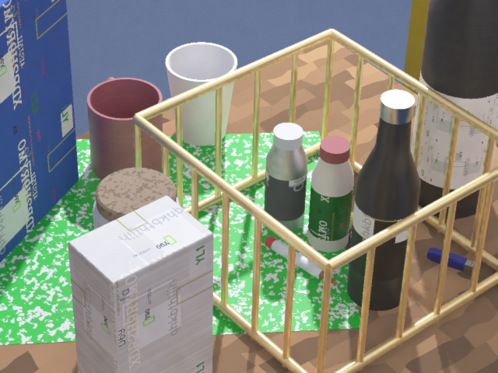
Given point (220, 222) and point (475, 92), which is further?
point (220, 222)

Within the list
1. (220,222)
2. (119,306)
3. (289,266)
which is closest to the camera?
(119,306)

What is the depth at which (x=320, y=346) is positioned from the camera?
1187 mm

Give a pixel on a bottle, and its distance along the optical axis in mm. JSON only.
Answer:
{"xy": [331, 196], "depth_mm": 1338}

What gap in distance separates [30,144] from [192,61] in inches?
10.09

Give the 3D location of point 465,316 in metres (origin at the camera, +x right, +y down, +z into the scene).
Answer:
(0.212, 0.127, 1.313)

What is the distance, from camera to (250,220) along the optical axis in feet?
4.661

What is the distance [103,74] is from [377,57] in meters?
1.589

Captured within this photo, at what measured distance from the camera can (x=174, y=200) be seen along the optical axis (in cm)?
120.9

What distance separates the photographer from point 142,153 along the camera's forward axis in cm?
144.1

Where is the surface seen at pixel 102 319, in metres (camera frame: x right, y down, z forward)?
(-0.122, 0.111, 1.115)

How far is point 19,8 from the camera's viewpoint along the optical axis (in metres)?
1.252

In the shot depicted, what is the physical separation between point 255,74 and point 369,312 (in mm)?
271

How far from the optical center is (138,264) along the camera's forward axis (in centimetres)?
108.9

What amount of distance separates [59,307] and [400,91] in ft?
1.292

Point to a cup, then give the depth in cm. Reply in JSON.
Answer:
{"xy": [204, 106], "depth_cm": 148.1}

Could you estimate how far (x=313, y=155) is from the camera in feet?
4.948

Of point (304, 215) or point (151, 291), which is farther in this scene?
point (304, 215)

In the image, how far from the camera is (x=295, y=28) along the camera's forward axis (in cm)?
307.2
